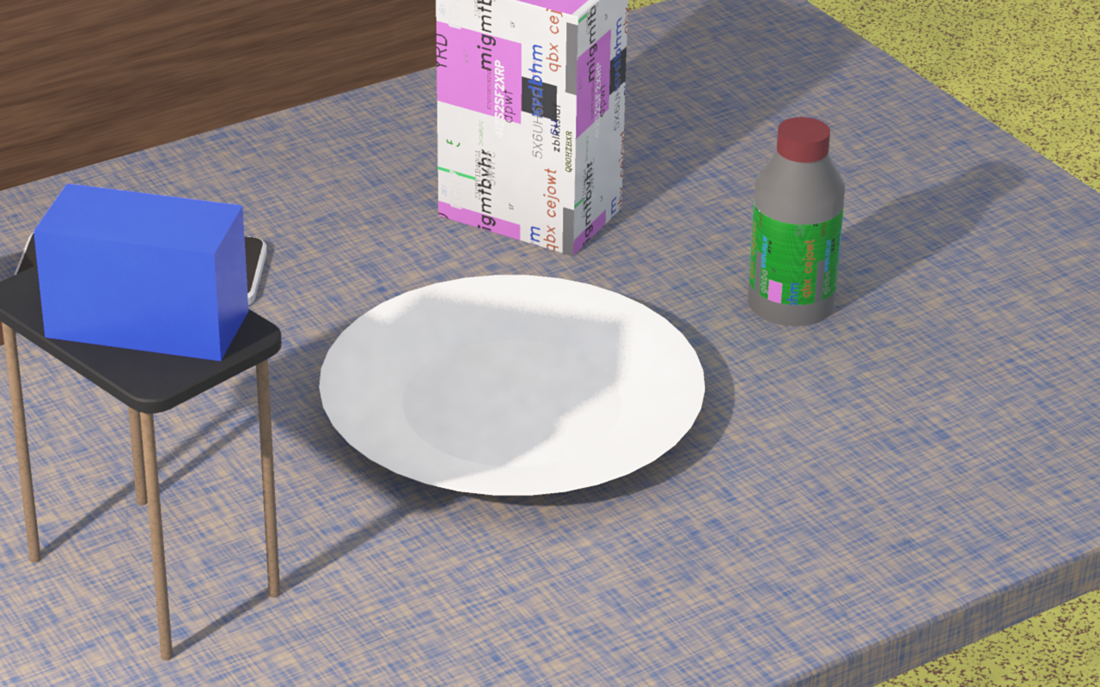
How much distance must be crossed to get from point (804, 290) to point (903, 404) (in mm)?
97

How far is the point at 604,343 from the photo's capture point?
5.317 ft

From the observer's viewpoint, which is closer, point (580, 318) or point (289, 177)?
point (580, 318)

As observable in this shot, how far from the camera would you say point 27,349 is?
1623 mm

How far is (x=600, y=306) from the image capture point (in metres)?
1.64

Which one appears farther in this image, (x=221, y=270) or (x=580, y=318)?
(x=580, y=318)

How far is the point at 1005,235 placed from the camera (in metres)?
1.74

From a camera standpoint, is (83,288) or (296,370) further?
(296,370)

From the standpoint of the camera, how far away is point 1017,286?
66.64 inches

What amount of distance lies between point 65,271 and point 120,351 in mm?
47

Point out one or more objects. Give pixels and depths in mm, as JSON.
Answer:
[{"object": "bottle", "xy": [797, 227], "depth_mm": 1615}, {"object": "plate", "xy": [511, 385], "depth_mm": 1593}]

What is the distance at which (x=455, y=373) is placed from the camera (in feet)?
5.25

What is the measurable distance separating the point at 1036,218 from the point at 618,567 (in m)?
0.44

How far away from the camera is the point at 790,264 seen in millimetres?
1630

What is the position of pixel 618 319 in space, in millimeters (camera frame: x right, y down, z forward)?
(40, -14, 1630)

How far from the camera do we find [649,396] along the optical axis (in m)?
1.57

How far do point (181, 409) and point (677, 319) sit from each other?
29.9 cm

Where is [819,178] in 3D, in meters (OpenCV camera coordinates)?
(0.154, -0.095, 1.608)
